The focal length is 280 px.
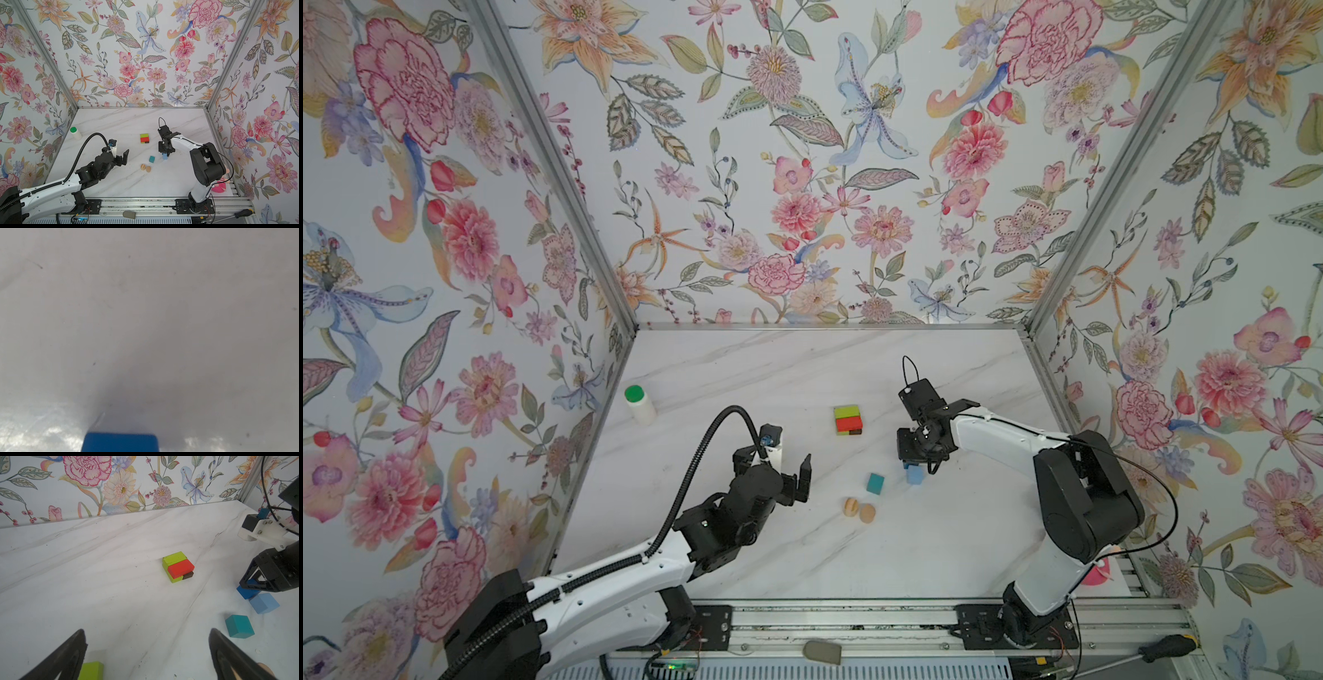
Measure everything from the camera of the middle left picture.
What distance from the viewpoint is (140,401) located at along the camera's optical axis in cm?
11.3

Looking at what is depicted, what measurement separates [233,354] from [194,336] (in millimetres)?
16

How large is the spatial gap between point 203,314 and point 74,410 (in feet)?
0.204

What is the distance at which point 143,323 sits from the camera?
0.106 m

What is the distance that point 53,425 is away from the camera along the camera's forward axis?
4.48 inches

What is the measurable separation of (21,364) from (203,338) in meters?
0.072

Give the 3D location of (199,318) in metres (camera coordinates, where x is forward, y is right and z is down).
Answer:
(0.106, 0.018, -0.008)

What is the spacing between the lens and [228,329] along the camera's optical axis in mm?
108

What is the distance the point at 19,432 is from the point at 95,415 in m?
0.033

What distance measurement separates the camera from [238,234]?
10.0 cm

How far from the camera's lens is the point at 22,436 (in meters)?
0.114

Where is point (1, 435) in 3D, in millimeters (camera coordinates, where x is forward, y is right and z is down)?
(114, -63, 38)

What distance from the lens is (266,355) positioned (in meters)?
0.111

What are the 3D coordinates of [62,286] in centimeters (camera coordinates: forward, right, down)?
(10.1, -3.3, -1.9)

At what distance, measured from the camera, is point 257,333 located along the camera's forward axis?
0.356 ft

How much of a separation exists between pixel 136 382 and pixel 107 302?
0.104ft

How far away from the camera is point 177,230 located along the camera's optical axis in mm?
98

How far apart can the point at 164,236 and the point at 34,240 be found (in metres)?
0.048
